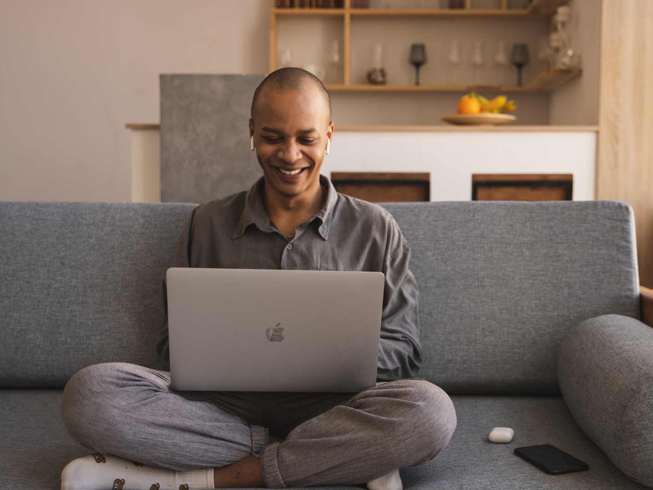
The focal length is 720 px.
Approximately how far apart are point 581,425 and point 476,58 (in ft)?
13.0

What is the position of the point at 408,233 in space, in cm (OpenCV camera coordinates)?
(20, -3, 170)

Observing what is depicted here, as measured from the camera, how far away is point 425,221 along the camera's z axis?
171 centimetres

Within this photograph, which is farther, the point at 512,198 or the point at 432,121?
the point at 432,121

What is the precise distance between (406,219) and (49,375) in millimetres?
905

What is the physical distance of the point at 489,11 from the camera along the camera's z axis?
4.83 m

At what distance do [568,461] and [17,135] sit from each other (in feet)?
16.7

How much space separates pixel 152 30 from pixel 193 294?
4.45 meters

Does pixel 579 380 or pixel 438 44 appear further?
pixel 438 44

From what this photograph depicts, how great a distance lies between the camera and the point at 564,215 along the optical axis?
1.70 metres

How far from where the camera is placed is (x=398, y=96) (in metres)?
5.20

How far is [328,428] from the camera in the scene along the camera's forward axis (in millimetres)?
1208

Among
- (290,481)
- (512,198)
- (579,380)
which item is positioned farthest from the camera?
(512,198)

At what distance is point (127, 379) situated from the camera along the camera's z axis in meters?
1.26

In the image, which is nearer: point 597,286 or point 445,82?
point 597,286

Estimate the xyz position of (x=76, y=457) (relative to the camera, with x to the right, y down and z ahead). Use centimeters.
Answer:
(-45, 38, 131)

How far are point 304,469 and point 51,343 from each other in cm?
79

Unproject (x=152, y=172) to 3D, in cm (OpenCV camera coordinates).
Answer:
(-87, -36, 360)

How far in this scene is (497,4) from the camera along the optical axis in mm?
5032

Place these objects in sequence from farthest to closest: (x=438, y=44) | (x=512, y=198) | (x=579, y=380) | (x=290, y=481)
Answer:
(x=438, y=44) > (x=512, y=198) > (x=579, y=380) > (x=290, y=481)

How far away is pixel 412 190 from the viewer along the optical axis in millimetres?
3522

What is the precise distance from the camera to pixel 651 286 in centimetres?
356

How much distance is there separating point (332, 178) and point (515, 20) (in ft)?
7.65
